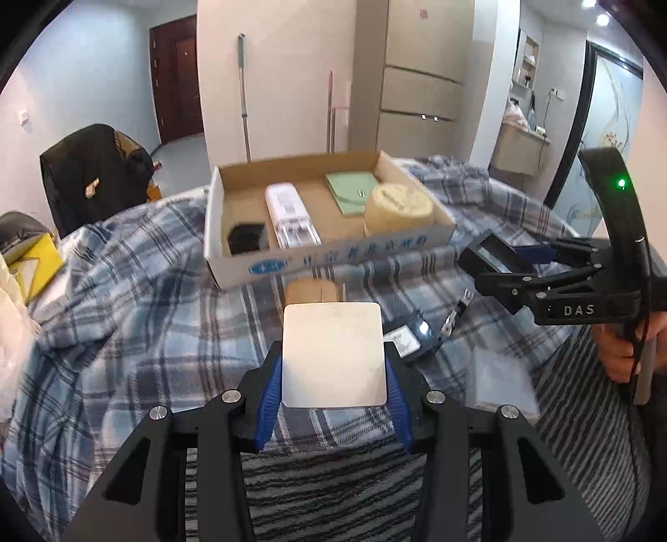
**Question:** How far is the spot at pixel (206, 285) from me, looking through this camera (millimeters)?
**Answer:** The depth is 211 mm.

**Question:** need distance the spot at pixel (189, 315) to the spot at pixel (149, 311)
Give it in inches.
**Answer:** Around 1.5 in.

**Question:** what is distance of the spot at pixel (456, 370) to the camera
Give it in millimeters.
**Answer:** It's about 170 mm away.

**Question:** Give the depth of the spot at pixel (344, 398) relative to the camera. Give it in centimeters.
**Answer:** Roughly 9.8 cm from the viewpoint.

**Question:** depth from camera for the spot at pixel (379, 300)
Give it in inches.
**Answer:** Close to 8.4 in.

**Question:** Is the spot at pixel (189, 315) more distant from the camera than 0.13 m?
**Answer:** yes

